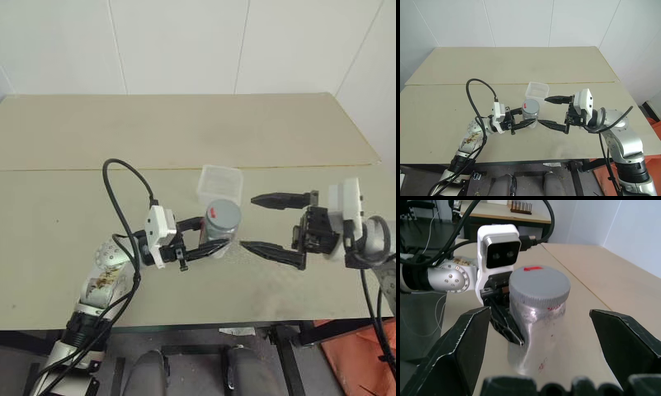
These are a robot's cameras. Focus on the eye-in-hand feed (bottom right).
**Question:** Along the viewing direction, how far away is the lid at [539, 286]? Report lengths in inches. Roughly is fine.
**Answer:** Roughly 5 inches from the viewpoint.

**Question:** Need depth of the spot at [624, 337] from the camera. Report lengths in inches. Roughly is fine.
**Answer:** 3 inches from the camera.

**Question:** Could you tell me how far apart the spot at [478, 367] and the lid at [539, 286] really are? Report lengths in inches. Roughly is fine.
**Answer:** Somewhere around 3 inches.

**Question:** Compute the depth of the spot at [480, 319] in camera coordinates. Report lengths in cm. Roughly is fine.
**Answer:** Estimated at 8 centimeters.

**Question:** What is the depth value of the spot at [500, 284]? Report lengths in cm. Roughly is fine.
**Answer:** Depth: 19 centimeters.

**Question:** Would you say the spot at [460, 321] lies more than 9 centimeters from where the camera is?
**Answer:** No

